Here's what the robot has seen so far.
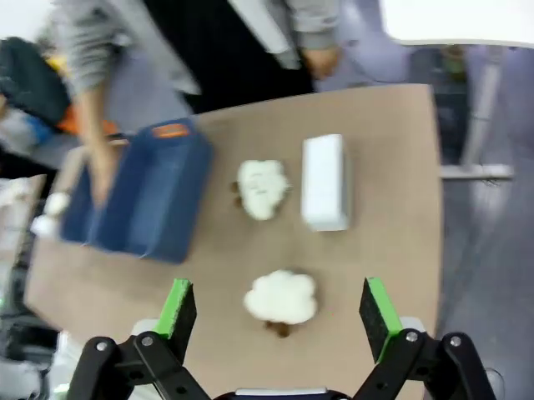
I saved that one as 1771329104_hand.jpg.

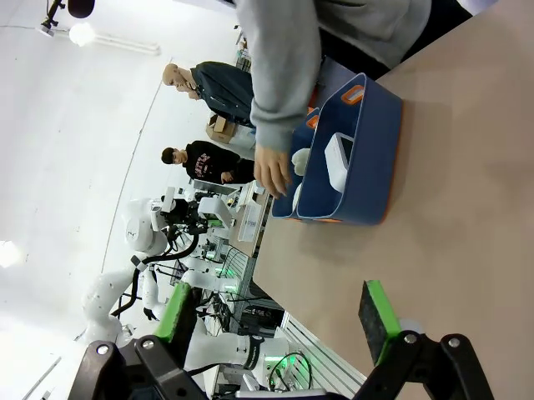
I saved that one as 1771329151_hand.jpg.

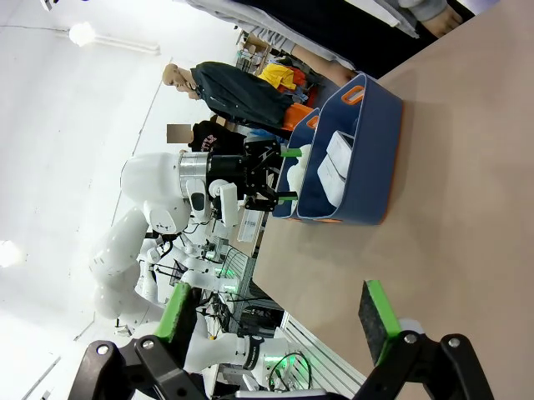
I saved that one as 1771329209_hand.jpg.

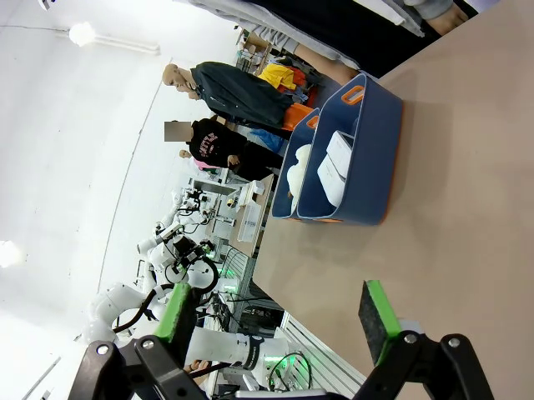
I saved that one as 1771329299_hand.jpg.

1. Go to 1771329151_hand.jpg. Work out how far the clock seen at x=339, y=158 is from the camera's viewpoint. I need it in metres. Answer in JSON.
{"result_m": 0.537}
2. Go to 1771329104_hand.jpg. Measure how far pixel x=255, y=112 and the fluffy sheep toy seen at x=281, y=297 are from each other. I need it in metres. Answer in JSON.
{"result_m": 0.384}
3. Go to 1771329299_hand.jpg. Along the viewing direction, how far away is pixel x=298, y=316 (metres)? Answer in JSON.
{"result_m": 0.704}
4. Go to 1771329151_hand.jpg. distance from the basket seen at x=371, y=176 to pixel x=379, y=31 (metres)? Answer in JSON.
{"result_m": 0.358}
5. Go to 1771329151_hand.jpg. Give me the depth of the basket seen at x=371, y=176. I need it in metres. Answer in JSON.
{"result_m": 0.479}
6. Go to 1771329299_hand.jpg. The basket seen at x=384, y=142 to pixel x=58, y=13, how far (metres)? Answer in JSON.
{"result_m": 4.943}
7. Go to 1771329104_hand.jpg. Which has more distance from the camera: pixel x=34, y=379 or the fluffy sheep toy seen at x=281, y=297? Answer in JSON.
{"result": "pixel x=34, y=379"}
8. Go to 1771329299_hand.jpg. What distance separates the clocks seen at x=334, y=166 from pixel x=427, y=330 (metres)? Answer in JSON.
{"result_m": 0.333}
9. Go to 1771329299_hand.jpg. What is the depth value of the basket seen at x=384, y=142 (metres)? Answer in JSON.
{"result_m": 0.490}
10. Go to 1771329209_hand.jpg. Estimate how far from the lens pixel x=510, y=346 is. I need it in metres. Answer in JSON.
{"result_m": 0.205}
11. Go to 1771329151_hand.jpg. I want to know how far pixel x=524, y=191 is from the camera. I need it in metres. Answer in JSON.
{"result_m": 0.243}
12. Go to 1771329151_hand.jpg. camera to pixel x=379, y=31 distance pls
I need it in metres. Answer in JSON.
{"result_m": 0.562}
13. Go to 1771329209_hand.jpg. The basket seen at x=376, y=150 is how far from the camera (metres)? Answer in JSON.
{"result_m": 0.483}
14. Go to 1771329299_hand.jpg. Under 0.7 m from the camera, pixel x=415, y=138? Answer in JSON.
{"result": true}
